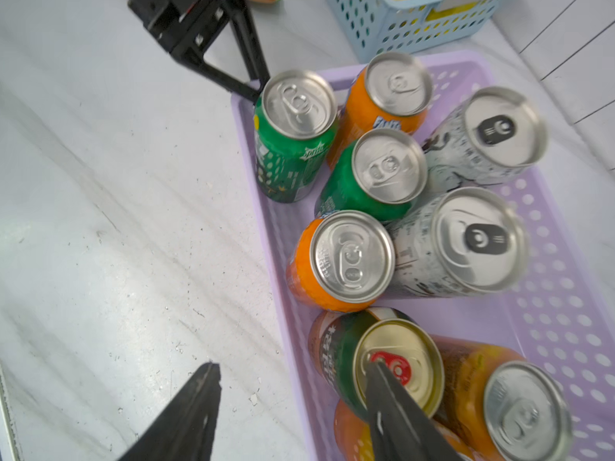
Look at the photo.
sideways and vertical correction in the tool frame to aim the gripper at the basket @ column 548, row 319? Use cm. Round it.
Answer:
Right 25 cm; down 10 cm.
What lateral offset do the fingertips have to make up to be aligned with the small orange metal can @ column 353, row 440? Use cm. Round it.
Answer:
Right 4 cm.
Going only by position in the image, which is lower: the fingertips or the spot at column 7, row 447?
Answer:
The spot at column 7, row 447.
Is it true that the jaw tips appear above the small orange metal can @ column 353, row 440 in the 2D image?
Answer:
Yes.
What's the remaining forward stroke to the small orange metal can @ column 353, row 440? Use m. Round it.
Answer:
Around 0.03 m.
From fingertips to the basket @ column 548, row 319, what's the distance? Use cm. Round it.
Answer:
Around 30 cm.
